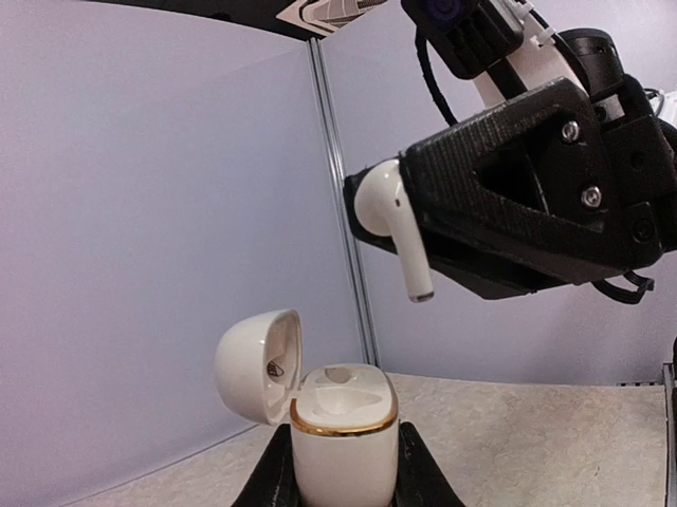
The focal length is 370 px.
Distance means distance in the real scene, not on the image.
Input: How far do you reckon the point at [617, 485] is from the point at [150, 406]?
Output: Roughly 733 mm.
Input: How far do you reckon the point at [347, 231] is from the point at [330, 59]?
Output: Roughly 493 mm.
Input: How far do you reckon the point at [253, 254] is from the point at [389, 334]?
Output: Roughly 422 mm.
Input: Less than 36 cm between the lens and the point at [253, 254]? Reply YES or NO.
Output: NO
